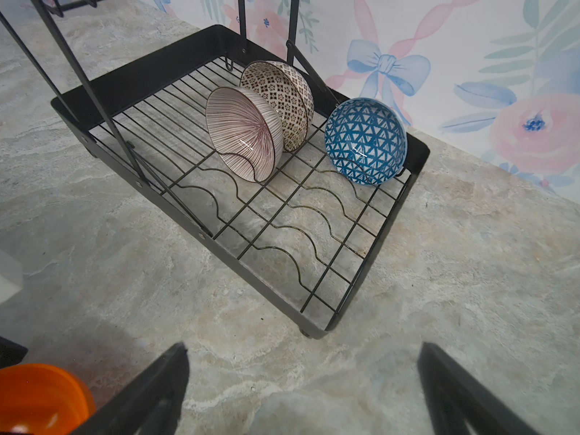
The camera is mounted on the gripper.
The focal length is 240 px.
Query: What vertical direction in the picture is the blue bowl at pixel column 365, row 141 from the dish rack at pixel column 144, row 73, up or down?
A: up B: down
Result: B
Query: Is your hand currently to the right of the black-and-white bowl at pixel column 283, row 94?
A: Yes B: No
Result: A
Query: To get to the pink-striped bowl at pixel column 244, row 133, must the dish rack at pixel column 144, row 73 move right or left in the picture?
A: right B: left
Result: A
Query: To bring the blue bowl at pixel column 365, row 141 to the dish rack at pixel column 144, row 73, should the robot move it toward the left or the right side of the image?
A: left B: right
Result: A
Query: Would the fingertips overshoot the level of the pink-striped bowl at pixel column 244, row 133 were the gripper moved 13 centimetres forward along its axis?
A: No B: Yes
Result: A
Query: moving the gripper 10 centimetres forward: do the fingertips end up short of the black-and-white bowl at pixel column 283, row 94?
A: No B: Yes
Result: B
